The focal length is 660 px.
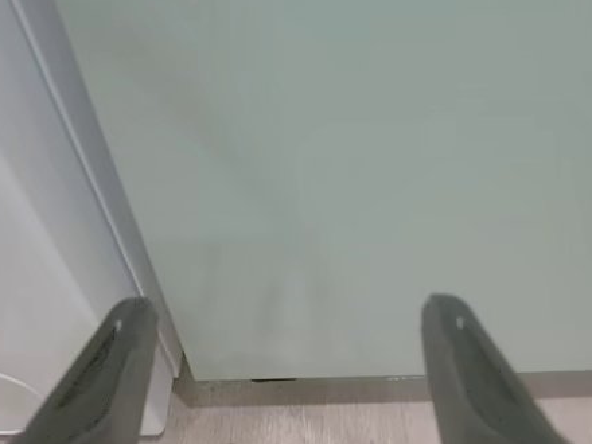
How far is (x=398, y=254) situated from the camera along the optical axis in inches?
12.07

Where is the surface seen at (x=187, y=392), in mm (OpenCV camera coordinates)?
(-83, 133, 503)

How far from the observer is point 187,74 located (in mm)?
231

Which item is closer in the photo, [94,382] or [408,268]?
[94,382]

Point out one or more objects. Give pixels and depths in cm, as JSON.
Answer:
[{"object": "pale green cabinet", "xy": [565, 37], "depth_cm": 22.1}]

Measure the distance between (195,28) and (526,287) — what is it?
0.682 feet

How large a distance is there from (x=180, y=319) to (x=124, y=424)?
266 millimetres

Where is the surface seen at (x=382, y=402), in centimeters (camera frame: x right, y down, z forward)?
(6.6, 13.7, 48.8)

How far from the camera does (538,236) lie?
0.297 m

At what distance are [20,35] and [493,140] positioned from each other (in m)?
0.173

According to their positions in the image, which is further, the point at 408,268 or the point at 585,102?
the point at 408,268

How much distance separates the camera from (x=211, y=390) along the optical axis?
1.650 ft

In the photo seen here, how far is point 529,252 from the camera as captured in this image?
1.004ft

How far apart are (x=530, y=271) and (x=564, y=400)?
0.713 ft

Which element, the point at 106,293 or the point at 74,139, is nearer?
the point at 74,139

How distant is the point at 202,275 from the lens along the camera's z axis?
317mm

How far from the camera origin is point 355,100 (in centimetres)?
23.9

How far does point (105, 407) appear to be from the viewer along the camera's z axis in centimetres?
8.3
